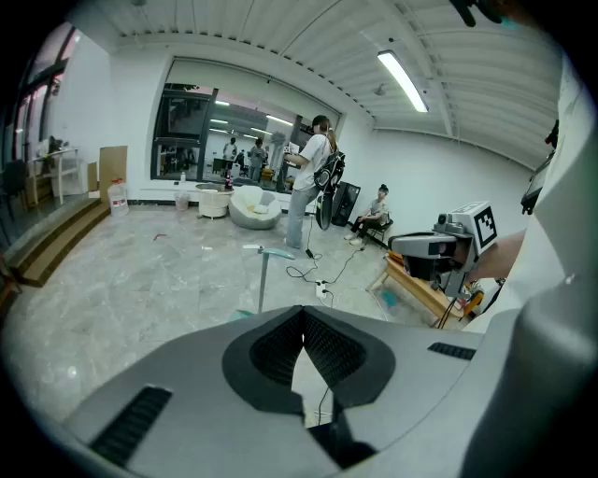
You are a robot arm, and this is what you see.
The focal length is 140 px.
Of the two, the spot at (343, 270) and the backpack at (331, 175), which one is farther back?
spot at (343, 270)
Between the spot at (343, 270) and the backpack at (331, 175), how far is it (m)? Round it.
1.1
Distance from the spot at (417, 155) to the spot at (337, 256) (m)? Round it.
2.7
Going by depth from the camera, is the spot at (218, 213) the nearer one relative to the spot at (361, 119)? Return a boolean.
true
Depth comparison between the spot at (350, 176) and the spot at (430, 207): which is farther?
spot at (350, 176)
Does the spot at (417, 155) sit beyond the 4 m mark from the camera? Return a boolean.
false
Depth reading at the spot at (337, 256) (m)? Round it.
2.0
